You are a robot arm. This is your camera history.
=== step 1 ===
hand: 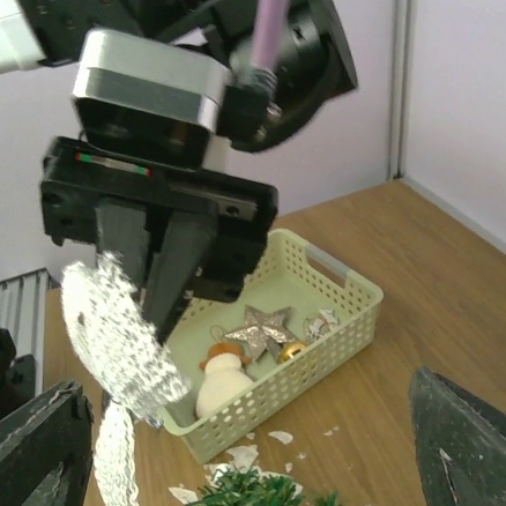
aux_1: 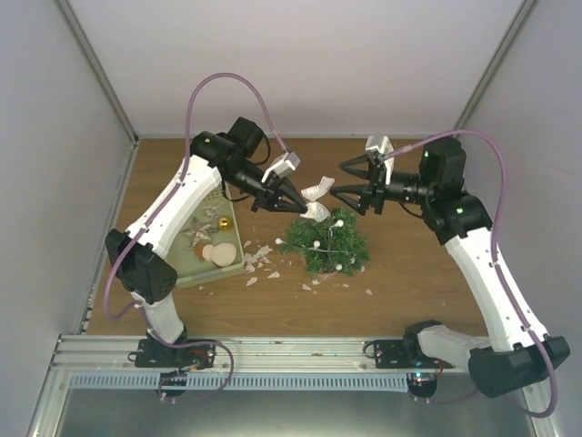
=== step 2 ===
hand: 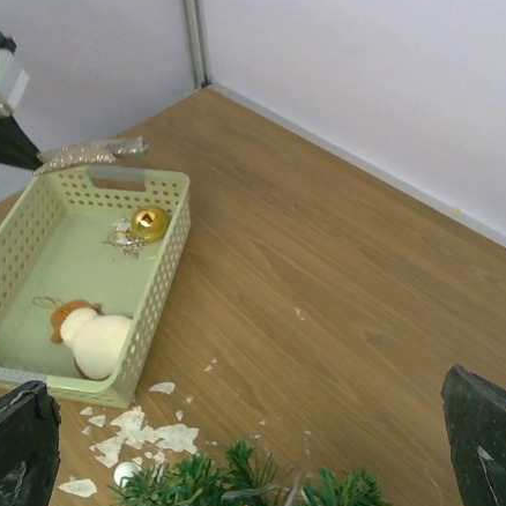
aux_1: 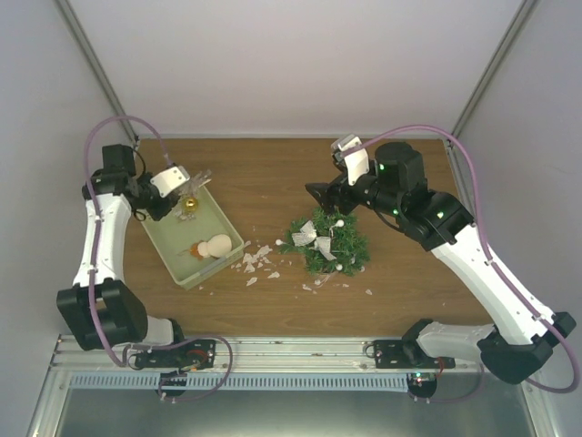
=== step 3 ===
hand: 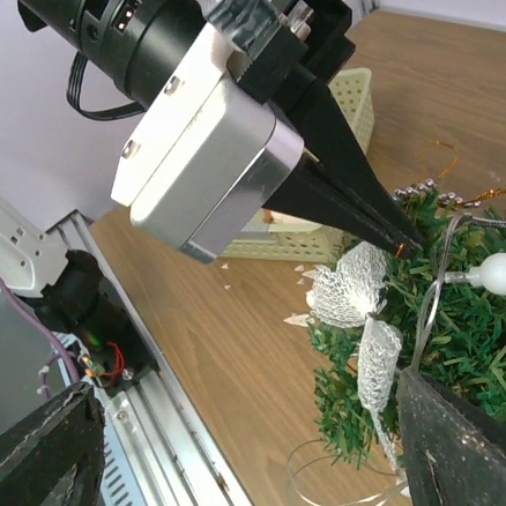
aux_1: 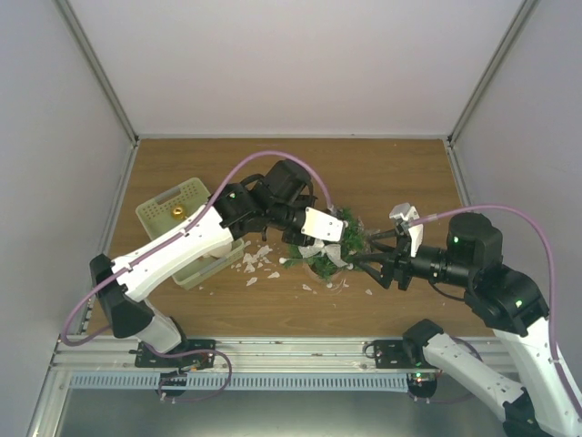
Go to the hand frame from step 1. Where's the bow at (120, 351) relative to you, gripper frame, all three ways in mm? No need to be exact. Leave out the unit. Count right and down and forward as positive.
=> -29, -7, +8
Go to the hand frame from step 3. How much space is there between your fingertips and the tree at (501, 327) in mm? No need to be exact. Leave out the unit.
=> 125
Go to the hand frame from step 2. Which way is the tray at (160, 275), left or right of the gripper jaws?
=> left
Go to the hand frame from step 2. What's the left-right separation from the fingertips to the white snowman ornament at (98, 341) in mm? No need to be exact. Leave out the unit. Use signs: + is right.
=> -164
